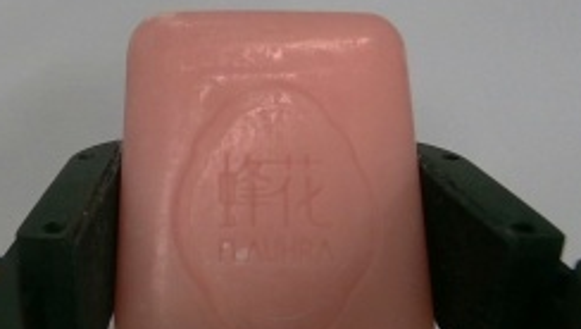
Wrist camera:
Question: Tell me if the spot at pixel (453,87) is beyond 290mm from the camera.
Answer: nope

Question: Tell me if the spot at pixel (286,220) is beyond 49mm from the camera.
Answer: yep

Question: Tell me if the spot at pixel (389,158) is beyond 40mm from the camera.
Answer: yep

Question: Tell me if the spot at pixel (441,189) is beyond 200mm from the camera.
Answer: nope

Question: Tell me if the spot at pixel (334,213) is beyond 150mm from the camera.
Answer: nope

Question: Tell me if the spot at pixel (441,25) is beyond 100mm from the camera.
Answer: yep

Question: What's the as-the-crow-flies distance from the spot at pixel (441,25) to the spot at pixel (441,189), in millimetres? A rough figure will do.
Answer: 132mm

